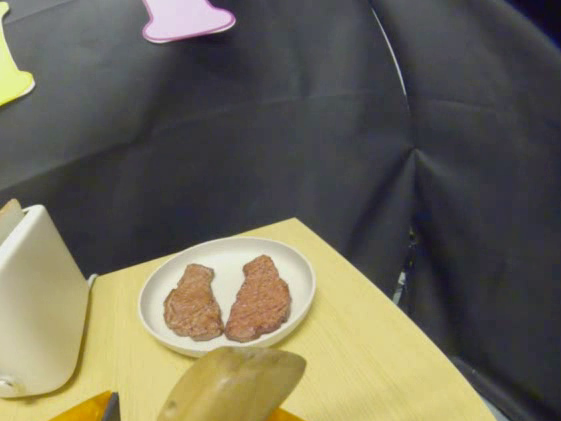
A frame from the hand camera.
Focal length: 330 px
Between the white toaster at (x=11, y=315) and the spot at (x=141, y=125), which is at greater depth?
the spot at (x=141, y=125)
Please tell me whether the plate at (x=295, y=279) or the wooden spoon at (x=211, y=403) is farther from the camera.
the plate
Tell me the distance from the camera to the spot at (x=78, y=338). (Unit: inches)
around 11.1 inches
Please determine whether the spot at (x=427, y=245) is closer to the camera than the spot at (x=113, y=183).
no
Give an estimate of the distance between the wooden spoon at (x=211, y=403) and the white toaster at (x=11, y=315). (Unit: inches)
around 9.4 inches
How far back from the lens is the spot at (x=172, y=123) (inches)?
around 21.1 inches
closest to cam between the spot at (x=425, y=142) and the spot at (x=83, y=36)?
the spot at (x=83, y=36)
